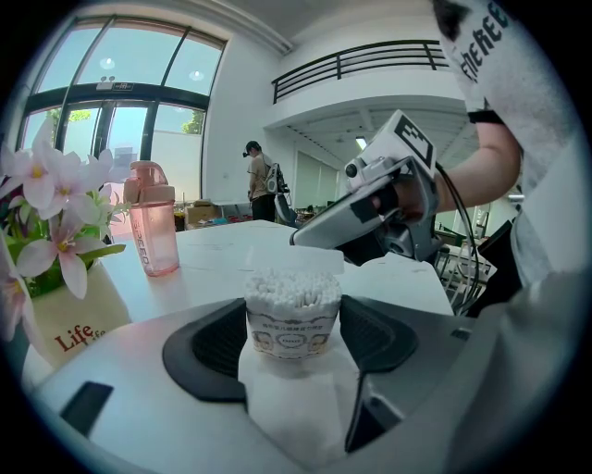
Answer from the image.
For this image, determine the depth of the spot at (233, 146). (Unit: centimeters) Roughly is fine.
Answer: 219 centimeters from the camera.
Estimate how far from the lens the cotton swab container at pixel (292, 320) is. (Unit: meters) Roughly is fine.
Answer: It's about 0.08 meters away.
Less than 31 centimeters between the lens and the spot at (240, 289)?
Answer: Yes
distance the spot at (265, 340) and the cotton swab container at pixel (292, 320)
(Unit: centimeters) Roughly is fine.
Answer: Roughly 4 centimeters in a straight line.
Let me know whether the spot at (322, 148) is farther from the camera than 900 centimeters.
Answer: No
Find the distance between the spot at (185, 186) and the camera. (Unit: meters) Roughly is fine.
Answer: 1.97 meters or so.
